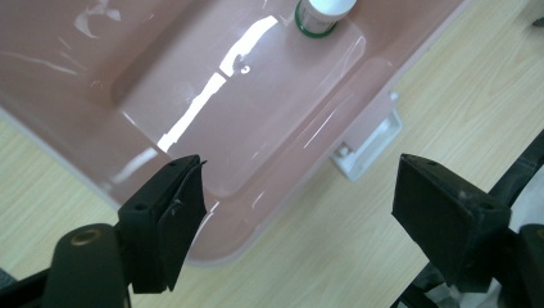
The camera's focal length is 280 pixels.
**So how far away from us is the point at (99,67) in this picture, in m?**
around 0.228m

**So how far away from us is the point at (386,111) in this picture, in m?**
around 0.137m

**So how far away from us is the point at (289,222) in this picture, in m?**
around 0.265m

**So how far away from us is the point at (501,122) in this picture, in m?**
around 0.285m

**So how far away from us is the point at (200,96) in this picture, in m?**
around 0.248m

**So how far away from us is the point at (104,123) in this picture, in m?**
around 0.201m

